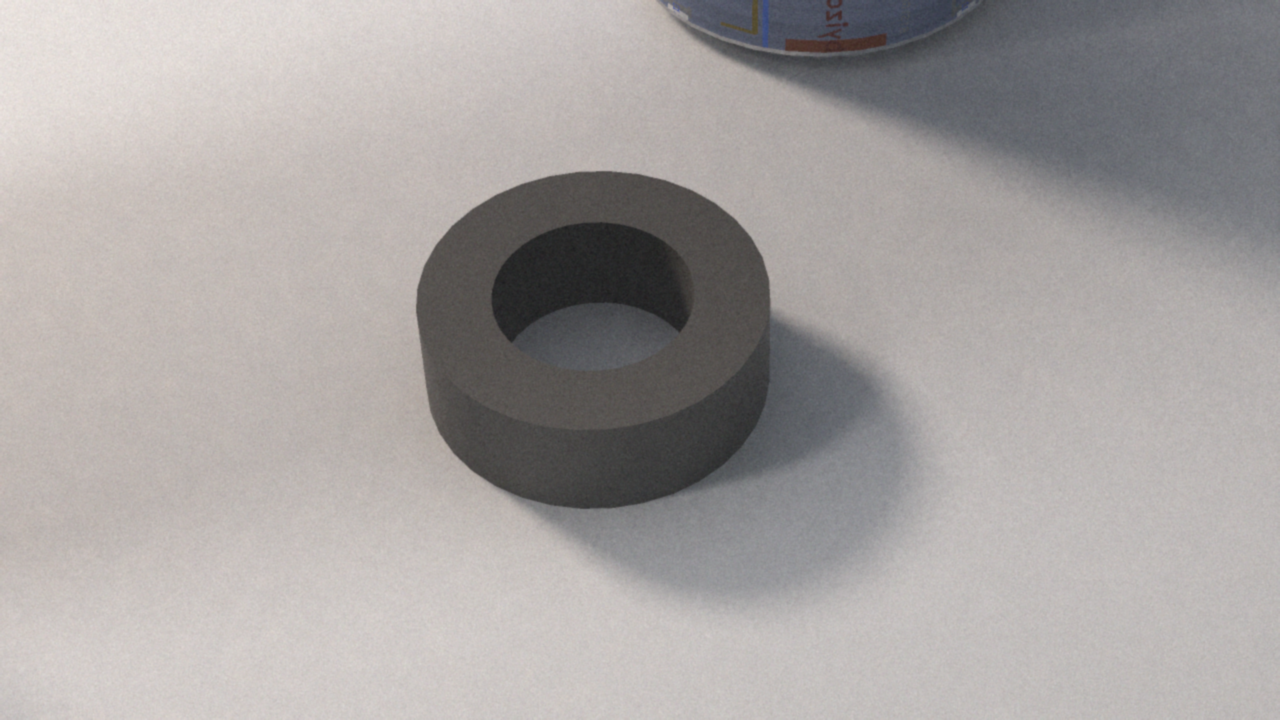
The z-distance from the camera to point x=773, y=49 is 0.466 meters.
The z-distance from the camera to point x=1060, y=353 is 0.422 meters.
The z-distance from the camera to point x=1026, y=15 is 0.478 meters.
